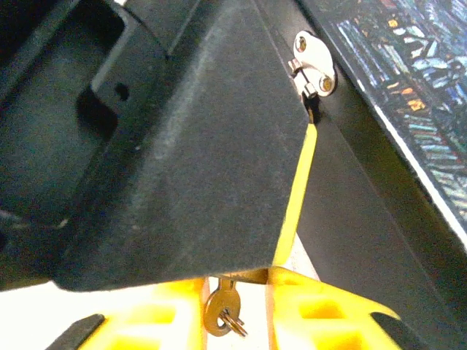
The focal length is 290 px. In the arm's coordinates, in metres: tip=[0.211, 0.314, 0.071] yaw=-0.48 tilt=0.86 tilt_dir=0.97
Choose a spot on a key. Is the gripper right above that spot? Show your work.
Key: pixel (223, 310)
Where the gripper would land: (237, 283)
Offset right in the image ≈ -0.005 m
Offset up in the image ≈ -0.008 m
Image right, in the arm's axes = (cos(yaw), sin(yaw)) = (cos(-0.48), sin(-0.48)) = (0.887, -0.462)
Image up, in the arm's axes = (-sin(yaw), cos(yaw)) = (0.462, 0.887)
Move = offset right × image right + offset up × image up = -0.005 × (0.887, -0.462) + (-0.008) × (0.462, 0.887) = (-0.008, -0.005) m
New position = tip + move = (0.211, 0.314) + (-0.008, -0.005) = (0.203, 0.309) m
Length of the move = √((-0.008)² + (-0.005)²) = 0.009 m
Lined up (within 0.02 m)? 0.009 < 0.02, so yes
